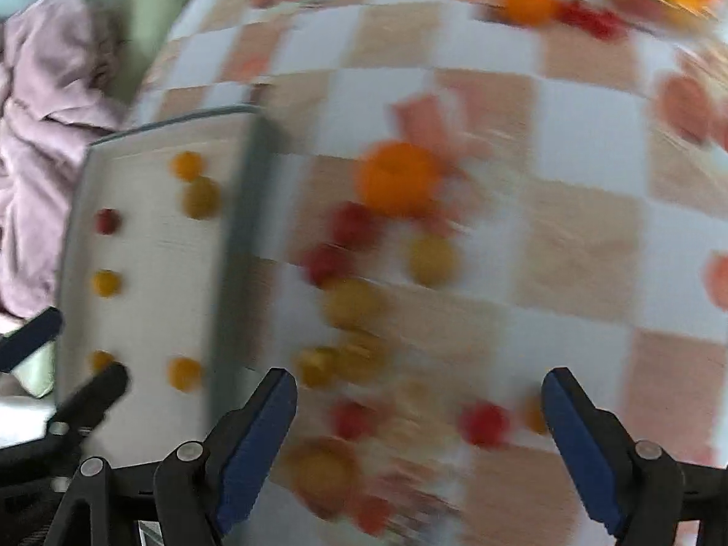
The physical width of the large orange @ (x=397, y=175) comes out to 1.5 inches.
